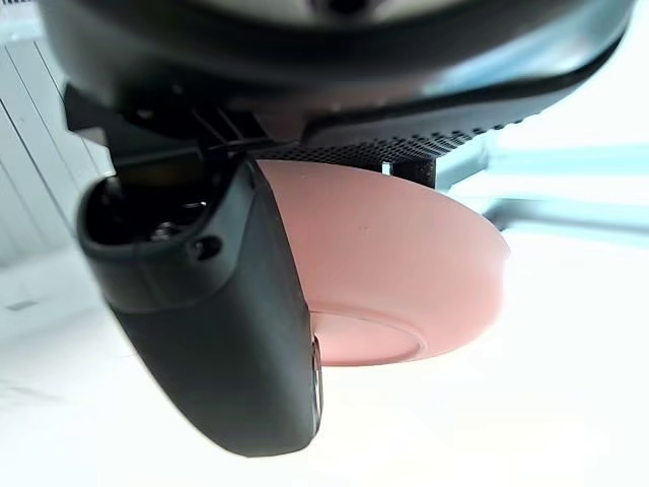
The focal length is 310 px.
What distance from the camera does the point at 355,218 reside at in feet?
0.329

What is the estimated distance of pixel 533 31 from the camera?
0.044 m

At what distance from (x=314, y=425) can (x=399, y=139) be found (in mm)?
83

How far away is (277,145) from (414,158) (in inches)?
2.23

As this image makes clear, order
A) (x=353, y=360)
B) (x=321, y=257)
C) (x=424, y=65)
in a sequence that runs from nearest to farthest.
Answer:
(x=424, y=65) < (x=321, y=257) < (x=353, y=360)

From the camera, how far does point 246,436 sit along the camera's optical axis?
76 mm

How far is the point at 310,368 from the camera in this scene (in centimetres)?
9.3

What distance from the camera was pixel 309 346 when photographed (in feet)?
0.303

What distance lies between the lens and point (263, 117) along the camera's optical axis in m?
0.054

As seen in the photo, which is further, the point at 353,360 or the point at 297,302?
the point at 353,360

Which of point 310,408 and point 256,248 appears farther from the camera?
point 310,408

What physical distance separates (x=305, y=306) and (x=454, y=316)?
64 mm

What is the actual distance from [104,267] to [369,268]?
0.075 metres

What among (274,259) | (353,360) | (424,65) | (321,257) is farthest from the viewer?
(353,360)

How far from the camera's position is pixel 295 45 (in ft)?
0.142

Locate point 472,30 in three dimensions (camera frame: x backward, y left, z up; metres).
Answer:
(-0.043, -0.020, 0.030)

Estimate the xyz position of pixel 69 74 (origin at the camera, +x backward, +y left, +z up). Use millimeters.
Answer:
(-53, 46, 30)

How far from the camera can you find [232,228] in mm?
55

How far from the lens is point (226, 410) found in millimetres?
69

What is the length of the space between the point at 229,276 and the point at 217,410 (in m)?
0.034

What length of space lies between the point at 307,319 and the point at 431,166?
2.76 inches

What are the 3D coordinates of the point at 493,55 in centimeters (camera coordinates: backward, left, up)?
(-4.6, -2.5, 2.9)

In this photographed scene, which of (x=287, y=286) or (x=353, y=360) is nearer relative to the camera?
(x=287, y=286)
